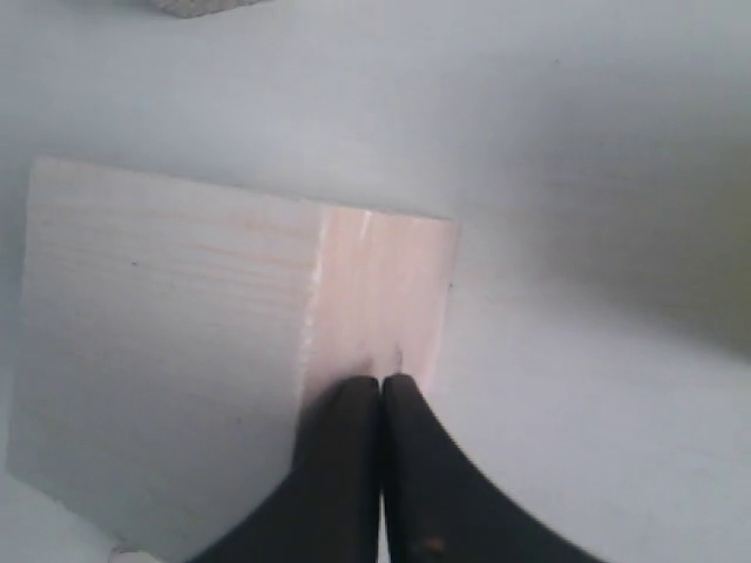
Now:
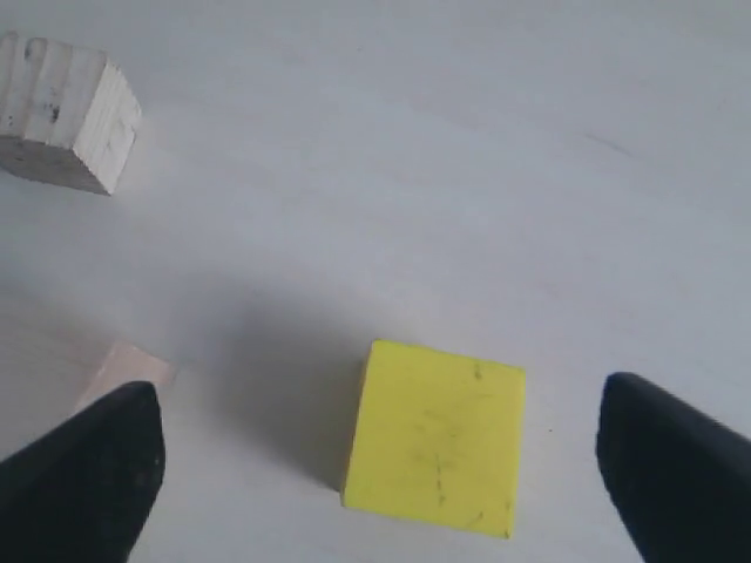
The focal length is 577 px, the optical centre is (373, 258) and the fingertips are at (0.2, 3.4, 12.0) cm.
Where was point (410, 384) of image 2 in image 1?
out of view
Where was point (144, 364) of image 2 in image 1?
[402, 233]
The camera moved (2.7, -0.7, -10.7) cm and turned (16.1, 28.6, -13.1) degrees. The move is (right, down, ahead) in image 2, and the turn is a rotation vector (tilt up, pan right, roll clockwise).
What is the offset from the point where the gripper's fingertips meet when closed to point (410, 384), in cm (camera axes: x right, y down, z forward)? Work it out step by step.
Match in image 1: out of view, so can't triangulate
Depth by eye ≈ 21.5 cm
Right of the camera = (x - centre x) · depth / focal length = (410 - 373) · 21.5 / 577 = 1.4 cm
Down from the camera = (y - centre y) · depth / focal length = (384 - 258) · 21.5 / 577 = 4.7 cm
From the fingertips = (right, down, depth) - fingertips = (1.4, 4.7, 21.5) - (0.2, 3.4, 12.0) = (1.2, 1.3, 9.5) cm
Would closing now pinch that exact spot? no
